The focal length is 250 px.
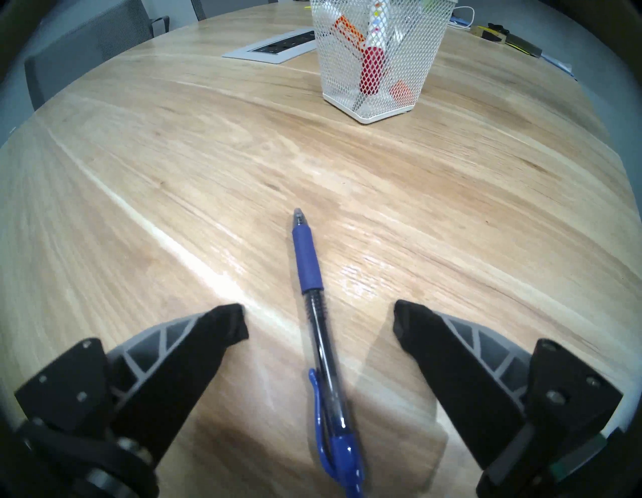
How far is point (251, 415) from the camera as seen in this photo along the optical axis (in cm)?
9.3

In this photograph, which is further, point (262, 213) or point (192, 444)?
point (262, 213)

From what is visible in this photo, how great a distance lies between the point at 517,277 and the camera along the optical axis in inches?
4.99

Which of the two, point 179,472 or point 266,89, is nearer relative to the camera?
point 179,472

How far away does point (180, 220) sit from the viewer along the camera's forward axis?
5.93 inches

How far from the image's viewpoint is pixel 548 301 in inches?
4.64

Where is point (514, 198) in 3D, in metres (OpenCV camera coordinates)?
(0.144, -0.036, 0.163)

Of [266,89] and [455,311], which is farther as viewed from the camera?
[266,89]

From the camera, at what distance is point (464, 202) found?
6.26 inches

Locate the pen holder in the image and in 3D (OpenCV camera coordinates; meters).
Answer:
(376, 65), at (0.043, -0.135, 0.167)

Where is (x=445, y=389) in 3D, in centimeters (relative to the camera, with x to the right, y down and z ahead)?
(4.1, 4.6, 7.3)

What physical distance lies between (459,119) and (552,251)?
0.16 m

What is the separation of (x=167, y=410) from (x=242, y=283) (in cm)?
7.1

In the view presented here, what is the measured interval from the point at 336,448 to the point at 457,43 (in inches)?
27.44

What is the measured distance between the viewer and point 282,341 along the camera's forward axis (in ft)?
0.36

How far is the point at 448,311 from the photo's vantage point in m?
0.12

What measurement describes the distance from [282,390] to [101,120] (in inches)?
14.42

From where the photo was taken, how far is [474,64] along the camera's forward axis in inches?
13.77
